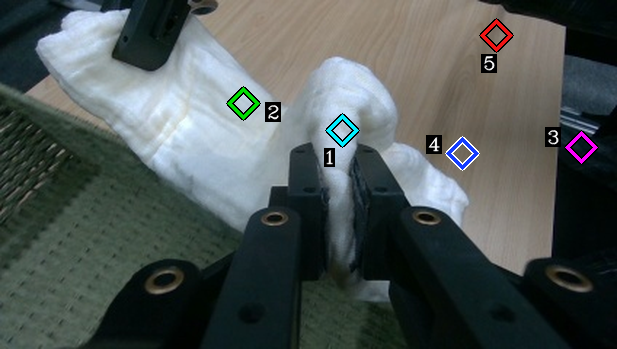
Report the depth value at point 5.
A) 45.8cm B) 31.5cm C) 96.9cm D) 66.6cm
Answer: A)
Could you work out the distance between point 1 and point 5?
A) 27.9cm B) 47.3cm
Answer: B)
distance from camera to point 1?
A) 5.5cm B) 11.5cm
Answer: B)
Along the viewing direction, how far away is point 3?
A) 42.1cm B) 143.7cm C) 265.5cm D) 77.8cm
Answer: A)
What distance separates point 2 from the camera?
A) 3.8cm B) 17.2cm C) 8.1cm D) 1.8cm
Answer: B)
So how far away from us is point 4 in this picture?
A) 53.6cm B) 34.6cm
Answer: B)
